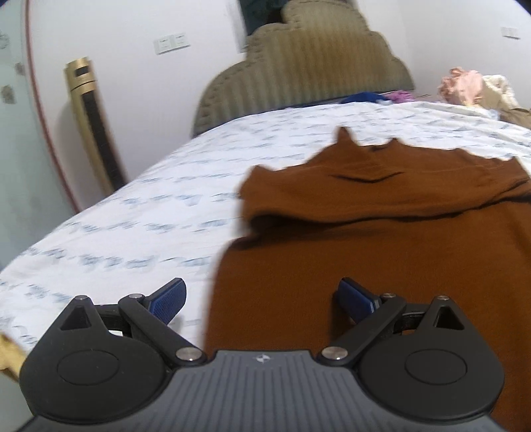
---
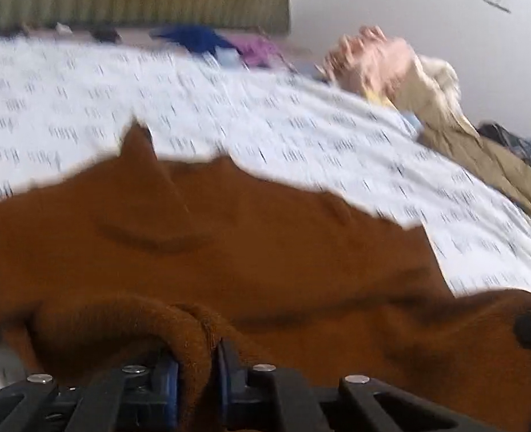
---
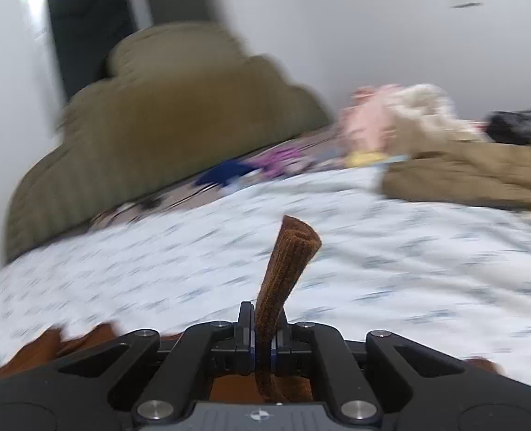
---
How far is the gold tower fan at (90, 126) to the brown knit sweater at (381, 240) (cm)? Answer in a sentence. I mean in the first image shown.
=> The Euclidean distance from the gold tower fan at (90, 126) to the brown knit sweater at (381, 240) measures 104.0 centimetres.
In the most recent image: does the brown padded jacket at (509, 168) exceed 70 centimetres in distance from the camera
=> no
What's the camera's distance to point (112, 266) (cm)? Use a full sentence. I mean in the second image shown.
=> The distance between the camera and point (112, 266) comes out to 26.8 centimetres.
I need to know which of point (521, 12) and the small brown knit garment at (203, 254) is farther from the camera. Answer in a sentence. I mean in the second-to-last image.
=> Of the pair point (521, 12) and the small brown knit garment at (203, 254), the one farther out is point (521, 12).
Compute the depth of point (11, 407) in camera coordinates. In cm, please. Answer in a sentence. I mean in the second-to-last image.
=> Relative to the camera, point (11, 407) sits at a depth of 7.1 centimetres.
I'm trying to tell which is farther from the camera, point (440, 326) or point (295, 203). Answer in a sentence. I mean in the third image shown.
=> Measured from the camera, the farther of point (440, 326) and point (295, 203) is point (295, 203).
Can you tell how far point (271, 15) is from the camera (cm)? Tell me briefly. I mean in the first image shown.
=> Along the camera's viewing axis, point (271, 15) is 118.0 centimetres out.
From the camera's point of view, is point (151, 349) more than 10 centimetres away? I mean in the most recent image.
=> no
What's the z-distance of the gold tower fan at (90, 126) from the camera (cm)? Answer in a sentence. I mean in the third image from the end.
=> The image puts the gold tower fan at (90, 126) at a depth of 76.0 centimetres.
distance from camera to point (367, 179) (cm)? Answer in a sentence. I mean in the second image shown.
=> Seen from the camera, point (367, 179) lies at a depth of 59.2 centimetres.
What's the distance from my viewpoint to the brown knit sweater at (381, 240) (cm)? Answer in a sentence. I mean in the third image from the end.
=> As far as I can tell, the brown knit sweater at (381, 240) is 18.9 centimetres from the camera.
